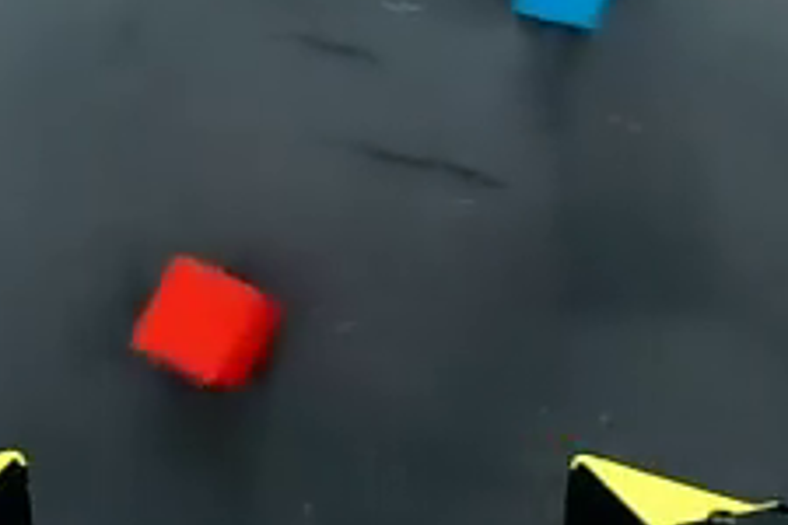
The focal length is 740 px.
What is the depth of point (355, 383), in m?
0.231
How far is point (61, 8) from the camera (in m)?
0.307
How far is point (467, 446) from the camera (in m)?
0.217
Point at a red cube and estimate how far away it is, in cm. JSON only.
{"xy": [208, 323], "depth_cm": 21.8}
